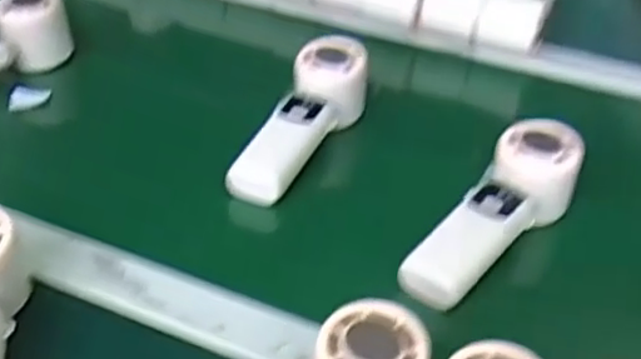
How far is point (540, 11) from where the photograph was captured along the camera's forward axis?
28.97 inches

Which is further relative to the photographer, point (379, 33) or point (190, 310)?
point (379, 33)

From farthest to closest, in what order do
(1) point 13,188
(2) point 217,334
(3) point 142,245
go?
1. (3) point 142,245
2. (1) point 13,188
3. (2) point 217,334

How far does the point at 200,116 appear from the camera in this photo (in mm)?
824

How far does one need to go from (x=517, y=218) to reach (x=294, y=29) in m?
0.411

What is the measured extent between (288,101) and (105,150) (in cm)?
21.9

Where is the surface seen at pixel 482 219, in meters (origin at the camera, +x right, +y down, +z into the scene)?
(0.106, 0.026, 0.515)

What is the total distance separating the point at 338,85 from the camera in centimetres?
62.9

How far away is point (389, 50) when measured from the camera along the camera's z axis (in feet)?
2.599

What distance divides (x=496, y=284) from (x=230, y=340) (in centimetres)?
17.5

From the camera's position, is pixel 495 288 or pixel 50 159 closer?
pixel 495 288

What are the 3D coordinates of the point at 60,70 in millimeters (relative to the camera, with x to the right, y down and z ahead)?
(-241, -101, 732)

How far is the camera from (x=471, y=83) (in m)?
0.778

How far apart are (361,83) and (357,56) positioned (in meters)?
0.021

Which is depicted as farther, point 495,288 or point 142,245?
point 142,245

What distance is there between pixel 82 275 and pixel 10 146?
0.256m

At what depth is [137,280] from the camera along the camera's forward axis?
19.37 inches

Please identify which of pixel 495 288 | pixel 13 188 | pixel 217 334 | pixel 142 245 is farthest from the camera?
pixel 142 245

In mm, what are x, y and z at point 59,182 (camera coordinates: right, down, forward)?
(-235, 2, 707)

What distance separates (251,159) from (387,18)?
268 mm

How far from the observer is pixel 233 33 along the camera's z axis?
0.871 m

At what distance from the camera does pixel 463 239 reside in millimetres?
503

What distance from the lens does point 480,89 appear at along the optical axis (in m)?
0.777
